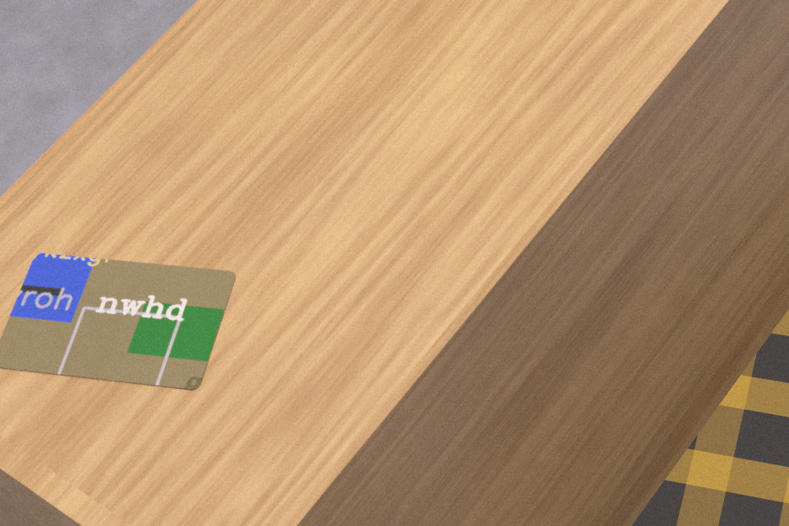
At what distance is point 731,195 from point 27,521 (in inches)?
14.10

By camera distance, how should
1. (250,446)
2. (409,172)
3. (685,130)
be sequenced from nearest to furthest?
1. (250,446)
2. (409,172)
3. (685,130)

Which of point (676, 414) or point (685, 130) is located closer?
point (685, 130)

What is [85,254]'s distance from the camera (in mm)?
694

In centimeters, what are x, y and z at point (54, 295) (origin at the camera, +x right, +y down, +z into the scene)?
(-13.3, 1.3, 68.3)

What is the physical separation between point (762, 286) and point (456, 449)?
29.5cm

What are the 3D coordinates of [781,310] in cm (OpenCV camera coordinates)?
(21.5, 2.6, 97.1)

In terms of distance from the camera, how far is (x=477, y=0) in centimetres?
74.0

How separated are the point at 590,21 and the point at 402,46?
7.9cm

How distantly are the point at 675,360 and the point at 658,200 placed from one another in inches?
5.33

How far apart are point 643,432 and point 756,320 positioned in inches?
4.54

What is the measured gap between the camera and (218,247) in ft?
2.248

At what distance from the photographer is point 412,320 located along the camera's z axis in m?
0.650

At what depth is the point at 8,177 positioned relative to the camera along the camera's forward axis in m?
2.098

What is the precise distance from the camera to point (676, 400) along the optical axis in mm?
890

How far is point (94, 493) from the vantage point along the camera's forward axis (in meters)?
0.629

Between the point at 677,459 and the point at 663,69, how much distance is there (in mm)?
301

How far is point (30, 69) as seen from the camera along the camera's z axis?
7.211 feet

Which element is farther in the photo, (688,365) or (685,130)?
(688,365)

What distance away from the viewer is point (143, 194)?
70.7cm

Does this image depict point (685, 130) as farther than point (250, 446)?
Yes

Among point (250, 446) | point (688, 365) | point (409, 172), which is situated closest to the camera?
point (250, 446)

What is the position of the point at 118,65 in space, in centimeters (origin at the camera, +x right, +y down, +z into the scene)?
(-34.4, -24.7, 217.7)
